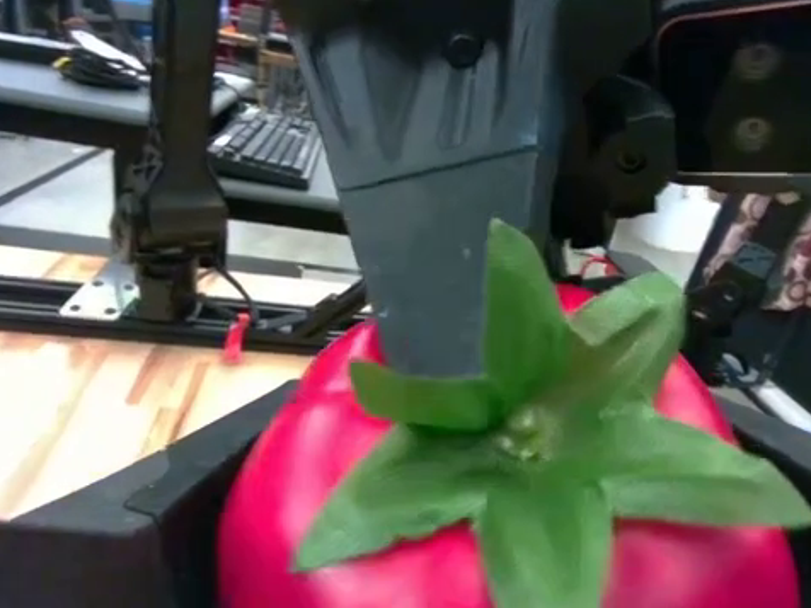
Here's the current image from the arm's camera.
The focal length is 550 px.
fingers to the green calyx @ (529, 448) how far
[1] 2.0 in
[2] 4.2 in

1

